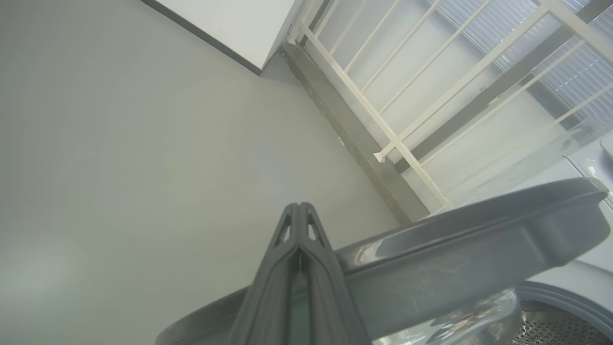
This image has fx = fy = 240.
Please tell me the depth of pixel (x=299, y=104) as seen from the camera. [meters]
1.388 m
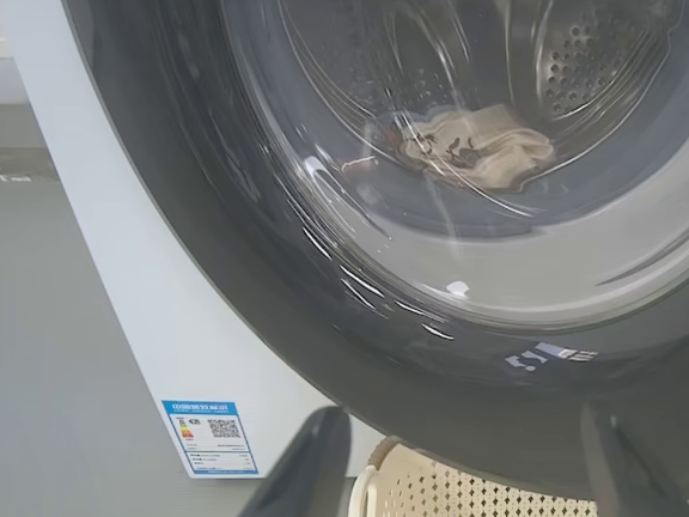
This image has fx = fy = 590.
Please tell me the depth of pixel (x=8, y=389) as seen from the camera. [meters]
0.804 m
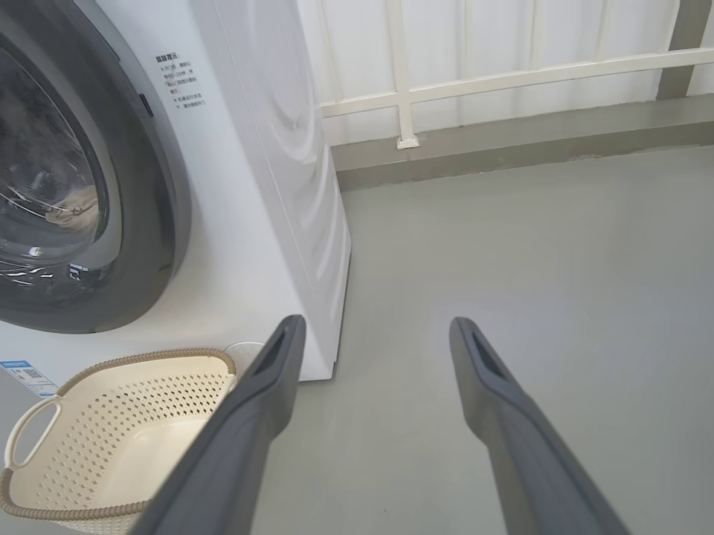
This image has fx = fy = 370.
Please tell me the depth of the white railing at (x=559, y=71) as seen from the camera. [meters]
1.068 m
